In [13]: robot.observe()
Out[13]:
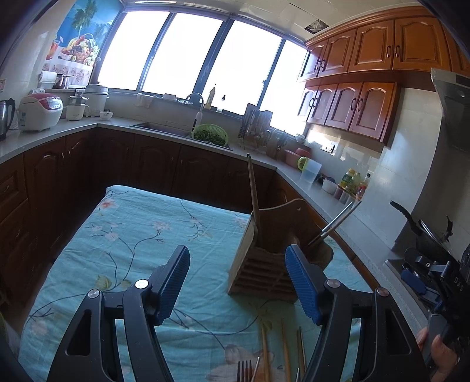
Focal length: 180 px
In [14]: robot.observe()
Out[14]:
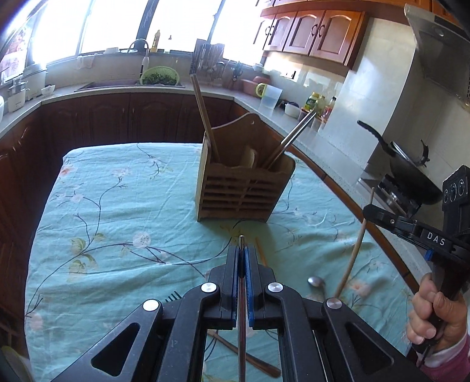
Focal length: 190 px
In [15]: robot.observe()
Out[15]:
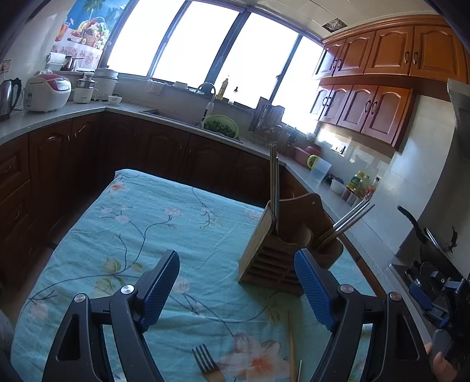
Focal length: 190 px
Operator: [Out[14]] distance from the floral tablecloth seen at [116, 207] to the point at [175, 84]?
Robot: 121.7 cm or so.
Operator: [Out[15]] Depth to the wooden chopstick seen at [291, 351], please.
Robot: Roughly 18.7 cm.
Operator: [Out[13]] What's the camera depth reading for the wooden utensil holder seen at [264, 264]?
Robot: Estimated at 25.4 cm.
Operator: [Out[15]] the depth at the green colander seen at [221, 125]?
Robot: About 141.1 cm.
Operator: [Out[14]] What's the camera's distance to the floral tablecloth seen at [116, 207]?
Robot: I'd say 28.5 cm.
